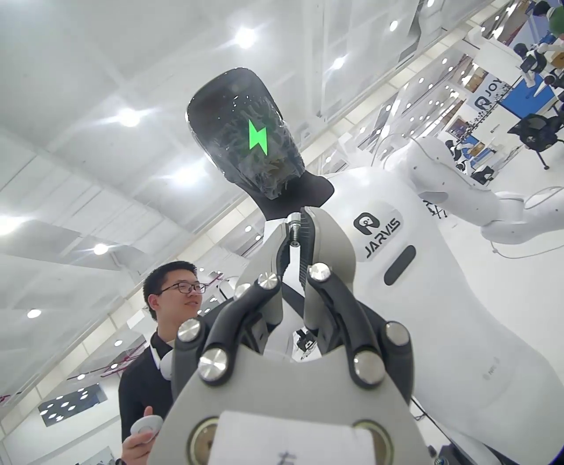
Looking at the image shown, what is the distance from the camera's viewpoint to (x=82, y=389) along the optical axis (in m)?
4.121

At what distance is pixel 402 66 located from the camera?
4.483m

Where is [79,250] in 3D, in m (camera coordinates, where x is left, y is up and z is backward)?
(3.577, -0.468, -3.266)

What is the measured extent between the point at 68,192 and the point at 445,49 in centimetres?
740.7

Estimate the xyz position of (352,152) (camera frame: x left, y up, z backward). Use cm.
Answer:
(-140.0, 158.0, -475.6)

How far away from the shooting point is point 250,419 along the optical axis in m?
0.047

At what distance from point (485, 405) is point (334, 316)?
0.456 metres

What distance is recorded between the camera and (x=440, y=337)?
30.8cm

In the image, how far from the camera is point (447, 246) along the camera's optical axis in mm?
336

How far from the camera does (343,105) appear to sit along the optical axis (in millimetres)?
4611

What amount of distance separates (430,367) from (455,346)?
5.0 cm

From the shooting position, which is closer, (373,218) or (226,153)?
(373,218)

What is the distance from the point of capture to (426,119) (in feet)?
17.830

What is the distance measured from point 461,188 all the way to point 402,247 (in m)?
0.271

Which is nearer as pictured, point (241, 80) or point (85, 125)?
point (241, 80)

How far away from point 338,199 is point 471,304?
27.1 cm

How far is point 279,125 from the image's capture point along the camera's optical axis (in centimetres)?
37.0

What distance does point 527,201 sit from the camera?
0.450 meters

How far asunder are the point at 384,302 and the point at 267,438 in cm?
29.2

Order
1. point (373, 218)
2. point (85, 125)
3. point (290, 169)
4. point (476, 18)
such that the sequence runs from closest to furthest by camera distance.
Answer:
point (373, 218) < point (290, 169) < point (85, 125) < point (476, 18)

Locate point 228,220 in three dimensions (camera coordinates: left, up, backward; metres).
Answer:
(1.291, 0.043, -4.457)

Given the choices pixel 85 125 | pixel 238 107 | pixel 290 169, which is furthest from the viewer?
pixel 85 125

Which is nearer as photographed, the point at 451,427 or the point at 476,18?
the point at 451,427
